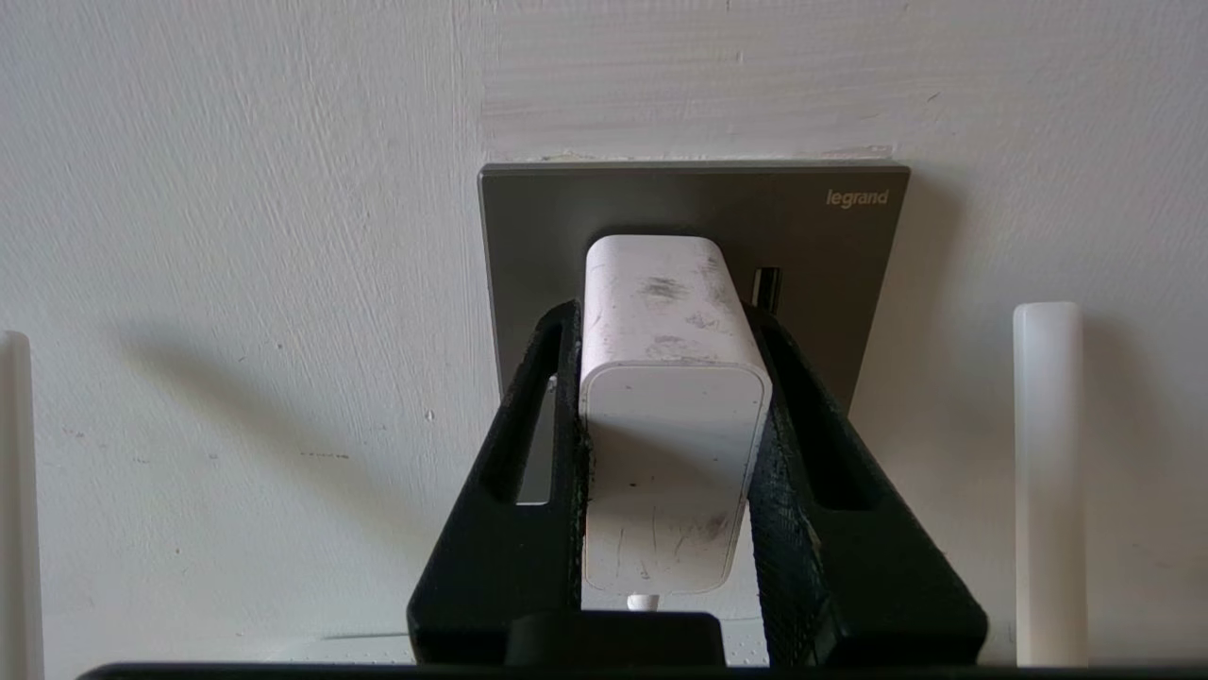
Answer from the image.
Please check if the adapter @ x=671, y=377's width goes beyond 45 mm.
No.
Before I go further, how long is the adapter @ x=671, y=377?
72 mm.
Which of these is closer to the viewer: the adapter @ x=671, y=377 or the wall socket @ x=694, y=202?
The adapter.
